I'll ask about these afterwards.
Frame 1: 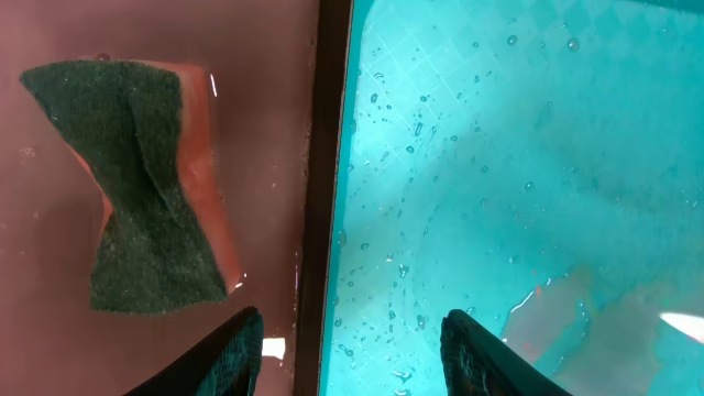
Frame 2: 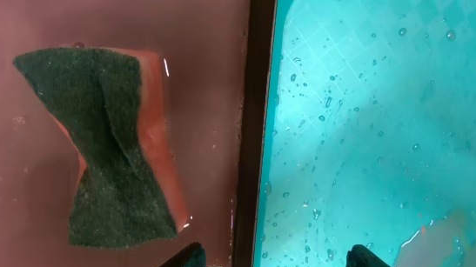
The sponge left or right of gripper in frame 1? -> left
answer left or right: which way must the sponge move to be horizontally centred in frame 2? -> right
